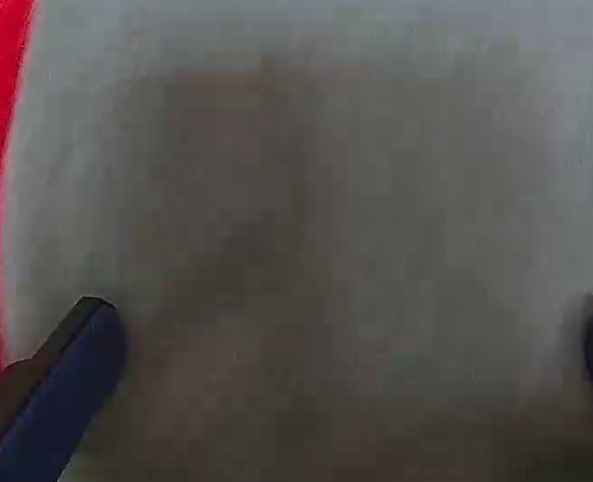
**If I'm looking through this camera, how far away is the point at [564, 194] (mm)?**
112

**Compute the norm of the vector from the point at [117, 205] to the point at [442, 382]. Answer in mm.**
76

**What is the distance between the camera and the point at [442, 382] (mm)?**
105

**Say the depth of the point at [473, 93]. Answer in mm.**
118

**From this vantage point, how far off is the point at [115, 366] (mm)?**
105

**Give me the range from the camera to the point at [508, 174]. Answer in mm.**
114

